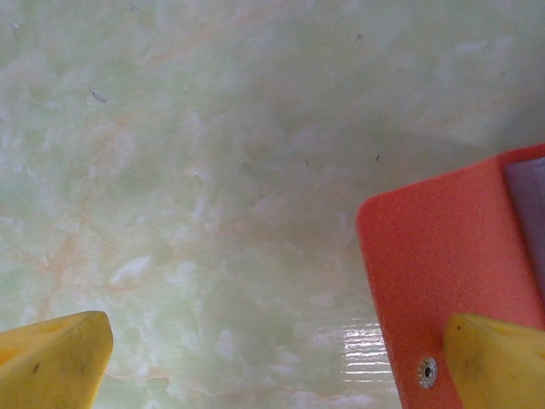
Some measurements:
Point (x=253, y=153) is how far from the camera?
About 5.8 in
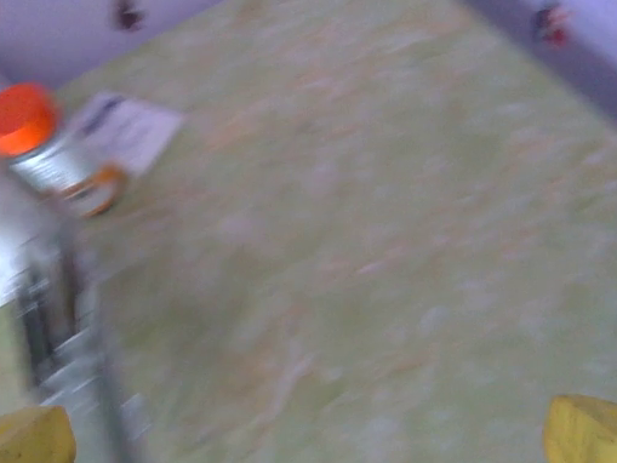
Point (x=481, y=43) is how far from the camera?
About 16.3 in
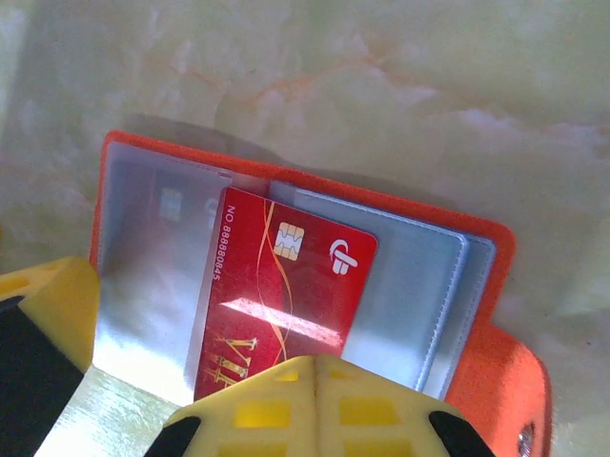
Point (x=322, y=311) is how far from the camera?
About 4.8 in
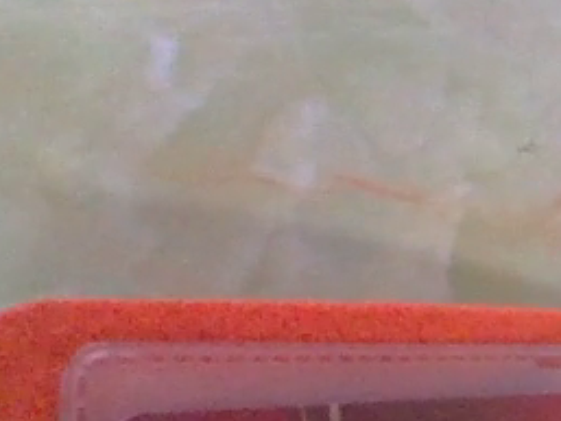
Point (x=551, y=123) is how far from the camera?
About 4.5 in
